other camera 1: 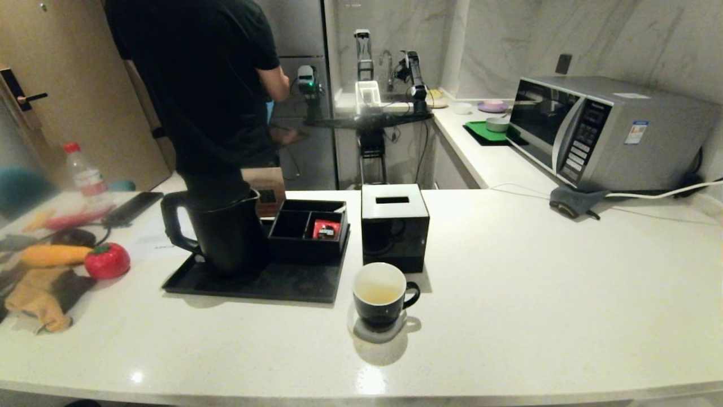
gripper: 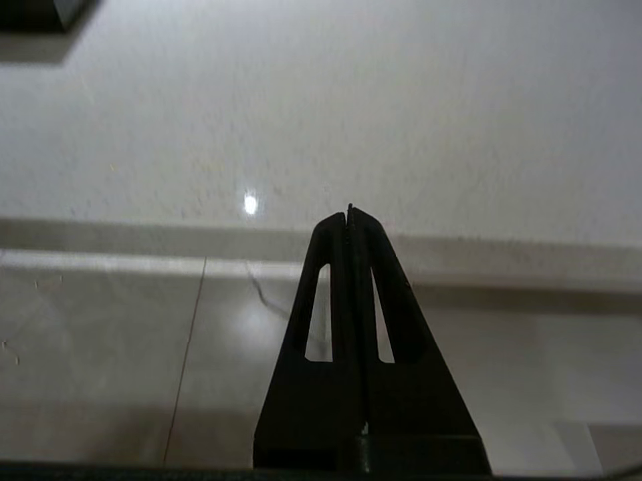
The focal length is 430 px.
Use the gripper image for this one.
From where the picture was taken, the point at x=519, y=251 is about 28.9cm away.
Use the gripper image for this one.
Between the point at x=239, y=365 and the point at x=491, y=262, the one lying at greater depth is the point at x=239, y=365.
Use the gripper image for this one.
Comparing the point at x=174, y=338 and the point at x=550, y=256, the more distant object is the point at x=174, y=338.
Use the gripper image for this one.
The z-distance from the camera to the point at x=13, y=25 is 40.6cm.
